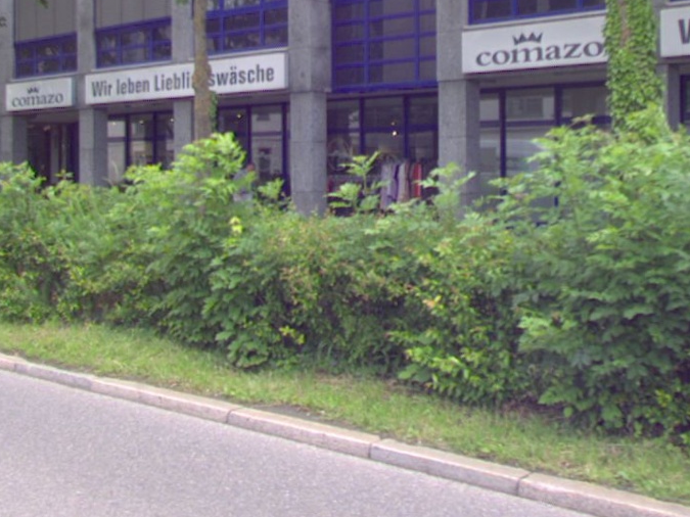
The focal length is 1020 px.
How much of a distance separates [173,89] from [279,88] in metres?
3.36

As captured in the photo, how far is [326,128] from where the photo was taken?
20.7 metres

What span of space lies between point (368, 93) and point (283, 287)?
1316 centimetres

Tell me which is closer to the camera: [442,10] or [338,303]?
[338,303]

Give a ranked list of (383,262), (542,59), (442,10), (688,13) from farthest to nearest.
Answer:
(442,10) > (542,59) > (688,13) > (383,262)

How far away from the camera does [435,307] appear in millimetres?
6342

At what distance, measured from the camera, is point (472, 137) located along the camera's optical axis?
1800cm

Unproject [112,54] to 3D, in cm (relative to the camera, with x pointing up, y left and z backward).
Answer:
(486, 568, -2472)

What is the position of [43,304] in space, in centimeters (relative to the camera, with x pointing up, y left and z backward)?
(-41, 274, -938)

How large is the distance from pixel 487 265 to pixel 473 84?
12.4 m

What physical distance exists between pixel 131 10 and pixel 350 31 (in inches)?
260

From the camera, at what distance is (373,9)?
1975 centimetres

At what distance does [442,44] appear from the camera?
1796cm

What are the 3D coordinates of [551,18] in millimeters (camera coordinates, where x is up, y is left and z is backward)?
(3878, -3444, -16670)

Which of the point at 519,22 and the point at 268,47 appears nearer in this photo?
the point at 519,22

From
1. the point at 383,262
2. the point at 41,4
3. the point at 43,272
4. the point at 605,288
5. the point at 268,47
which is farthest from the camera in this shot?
the point at 41,4

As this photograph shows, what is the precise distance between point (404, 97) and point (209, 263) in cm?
1482

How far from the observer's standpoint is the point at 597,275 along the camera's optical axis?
548cm

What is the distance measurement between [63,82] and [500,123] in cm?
1173

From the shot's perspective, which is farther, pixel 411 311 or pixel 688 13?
pixel 688 13

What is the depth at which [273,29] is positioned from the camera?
68.9ft

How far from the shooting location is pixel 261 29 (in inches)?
835

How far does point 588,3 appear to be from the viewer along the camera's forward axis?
638 inches
